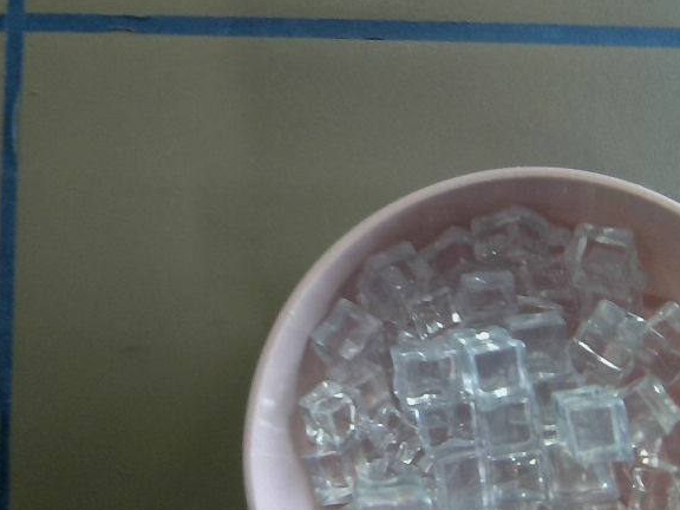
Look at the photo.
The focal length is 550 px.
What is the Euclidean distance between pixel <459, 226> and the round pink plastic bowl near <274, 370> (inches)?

4.0 in

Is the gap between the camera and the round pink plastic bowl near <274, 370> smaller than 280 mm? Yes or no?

yes

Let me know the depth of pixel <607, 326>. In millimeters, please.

227 mm

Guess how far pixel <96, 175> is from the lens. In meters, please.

0.293 m

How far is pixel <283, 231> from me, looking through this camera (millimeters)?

289 mm

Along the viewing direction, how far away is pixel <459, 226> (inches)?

9.3 in

